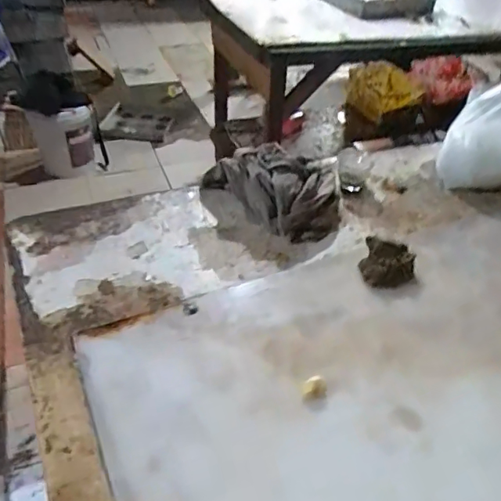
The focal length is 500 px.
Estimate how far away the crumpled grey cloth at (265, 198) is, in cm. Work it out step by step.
Edges: (202, 176), (339, 210)
Actual size ~ 26.9 cm
Apparent size = sqrt((339 - 202)**2 + (210 - 176)**2) = 141 px
Distance = focal length * actual size / apparent size = 500 * 26.9 / 141 = 95.4 cm
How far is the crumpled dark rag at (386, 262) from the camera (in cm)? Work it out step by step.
Edges: (357, 264), (414, 264)
Actual size ~ 9.7 cm
Apparent size = 414 - 357 = 57 px
Distance = focal length * actual size / apparent size = 500 * 9.7 / 57 = 85.1 cm
